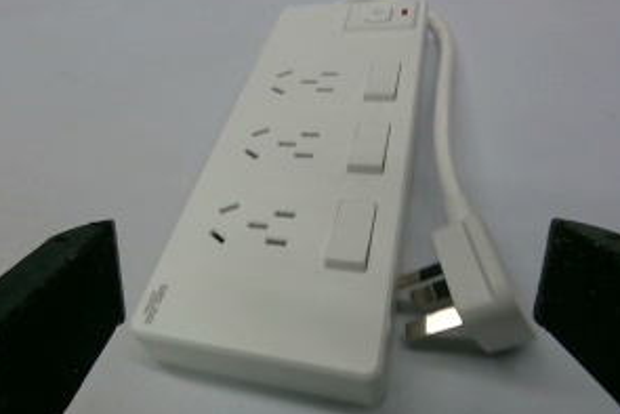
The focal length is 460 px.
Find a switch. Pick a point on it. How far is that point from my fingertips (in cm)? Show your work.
Where the fingertips would meet: pixel (323, 232), depth ≈ 11.2 cm
Switch: pixel (354, 221), depth ≈ 16.5 cm
Forward = object depth - fingertip depth = 16.5 - 11.2 = 5.3 cm
Right of the fingertips ≈ 1.5 cm
Down from the fingertips ≈ -0.1 cm
Distance = √(forward² + right² + down²) = √(5.3² + 1.5² + (-0.1)²) = 5.5 cm
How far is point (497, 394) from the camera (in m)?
0.143
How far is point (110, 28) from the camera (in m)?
0.363
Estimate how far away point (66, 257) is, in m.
0.076
